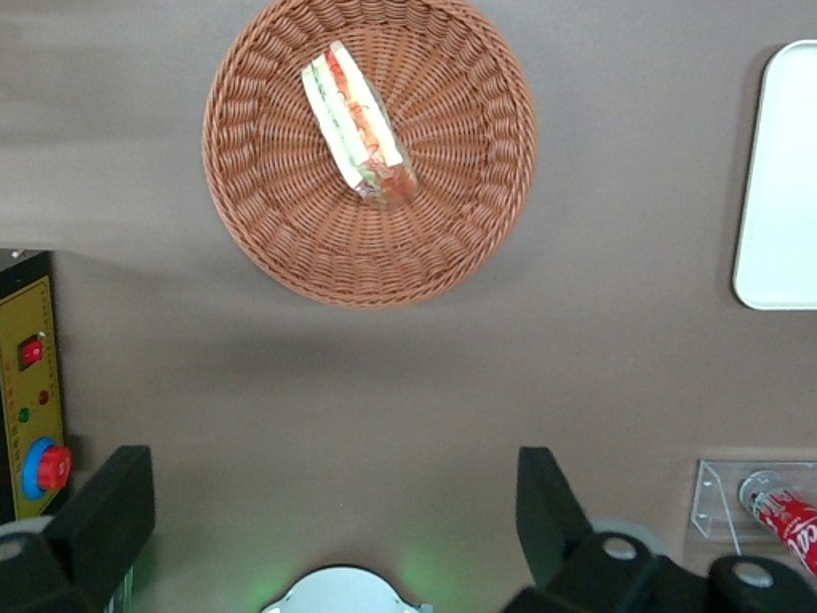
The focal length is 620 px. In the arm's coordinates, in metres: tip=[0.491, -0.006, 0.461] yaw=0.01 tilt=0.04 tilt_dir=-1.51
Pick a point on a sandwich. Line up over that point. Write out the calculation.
Sandwich: at (352, 130)
Going straight down, the gripper lands at: (370, 216)
Gap right in the picture ≈ -0.010 m
Gap up in the picture ≈ 0.082 m
Picture right, in the arm's axes = (cos(yaw), sin(yaw)) = (cos(0.01), sin(0.01)) = (1.000, 0.010)
Picture up, in the arm's axes = (-sin(yaw), cos(yaw)) = (-0.010, 1.000)
Move = gap right * picture right + gap up * picture up = -0.010 * (1.000, 0.010) + 0.082 * (-0.010, 1.000) = (-0.011, 0.082) m
New position = tip + move = (0.491, -0.006) + (-0.011, 0.082) = (0.480, 0.076) m
Length of the move = sqrt((-0.011)^2 + 0.082^2) = 0.083 m
Already lined up (within 0.02 m)? 0.083 >= 0.02, so no
